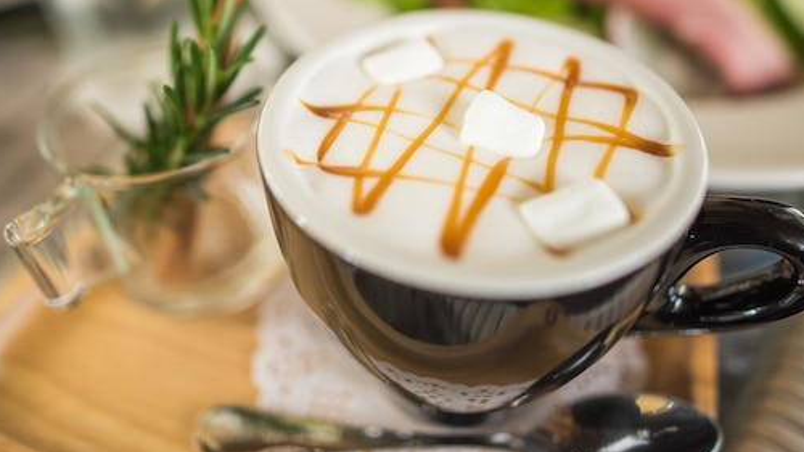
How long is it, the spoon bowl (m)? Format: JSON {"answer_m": 0.121}
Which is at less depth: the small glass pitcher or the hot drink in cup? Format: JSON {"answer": "hot drink in cup"}
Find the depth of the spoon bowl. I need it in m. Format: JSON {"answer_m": 0.252}
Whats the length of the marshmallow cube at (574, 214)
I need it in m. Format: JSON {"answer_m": 0.020}
